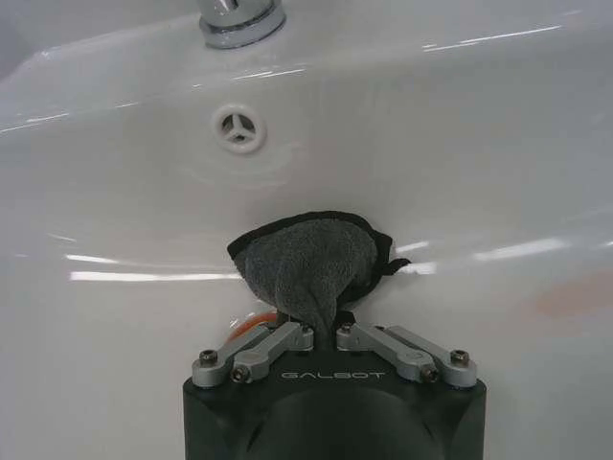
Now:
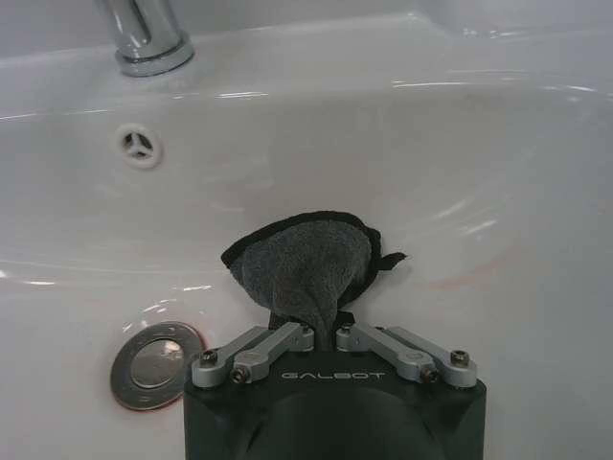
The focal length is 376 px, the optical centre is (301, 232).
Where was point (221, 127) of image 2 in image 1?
[332, 100]
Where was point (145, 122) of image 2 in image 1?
[247, 101]
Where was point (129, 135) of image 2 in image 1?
[229, 117]
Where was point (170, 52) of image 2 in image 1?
[261, 17]
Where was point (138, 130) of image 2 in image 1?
[240, 111]
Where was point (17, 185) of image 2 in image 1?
[109, 180]
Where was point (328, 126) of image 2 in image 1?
[461, 88]
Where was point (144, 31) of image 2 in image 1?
out of view
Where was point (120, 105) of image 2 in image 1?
[215, 85]
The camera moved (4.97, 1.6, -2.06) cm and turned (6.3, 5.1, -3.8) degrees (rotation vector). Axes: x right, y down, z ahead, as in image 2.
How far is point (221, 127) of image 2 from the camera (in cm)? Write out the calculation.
In image 1: (332, 100)
Lens distortion: small
Corrected for the turn = (332, 100) rotated by (-6.3, -5.1, 3.8) degrees = (305, 146)
Parallax in x = 305 - 221 = 84 px
Pixels from centre = 305 - 301 = 4 px
Depth = (focal length * move right - pixels from centre * move ahead) / parallax = (376 * 4.97 - 4 * (-2.06)) / 84 = (1868.72 - (-8.24)) / 84 = 1876.96 / 84 = 22.3 cm
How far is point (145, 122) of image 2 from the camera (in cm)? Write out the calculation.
In image 1: (247, 101)
Lens distortion: small
Corrected for the turn = (247, 101) rotated by (-6.3, -5.1, 3.8) degrees = (222, 140)
Parallax in x = 222 - 145 = 77 px
Pixels from centre = 222 - 301 = -79 px
Depth = (focal length * move right - pixels from centre * move ahead) / parallax = (376 * 4.97 - (-79) * (-2.06)) / 77 = (1868.72 - 162.74) / 77 = 1705.98 / 77 = 22.2 cm
